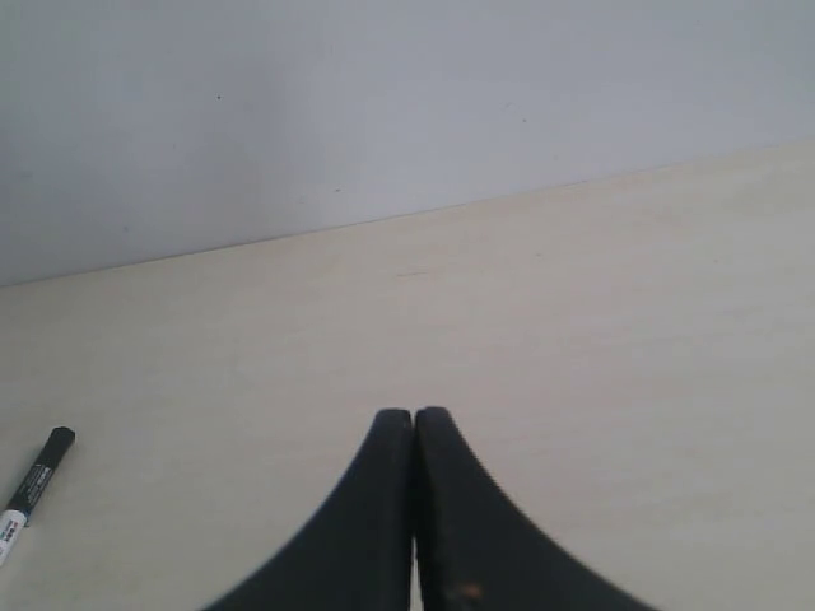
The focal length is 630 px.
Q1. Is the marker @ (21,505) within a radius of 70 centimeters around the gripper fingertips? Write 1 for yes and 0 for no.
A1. 1

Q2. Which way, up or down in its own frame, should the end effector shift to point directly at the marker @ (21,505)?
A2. down

